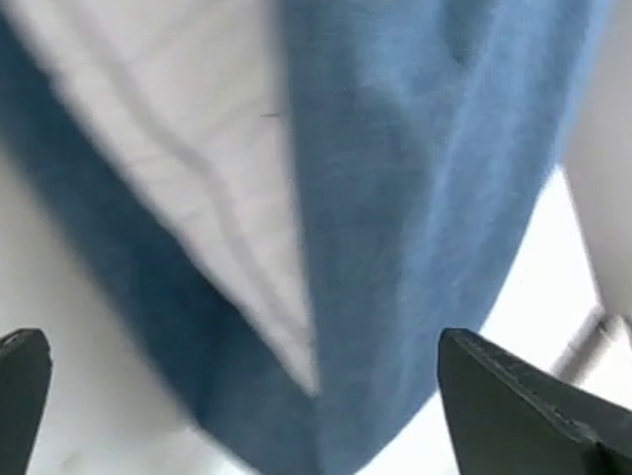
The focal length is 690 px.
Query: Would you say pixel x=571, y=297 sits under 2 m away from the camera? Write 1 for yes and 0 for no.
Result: 1
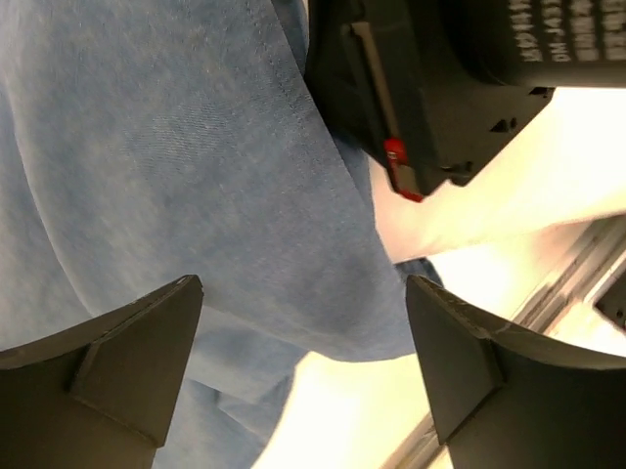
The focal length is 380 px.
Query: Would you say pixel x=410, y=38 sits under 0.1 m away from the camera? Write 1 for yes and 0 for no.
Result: 1
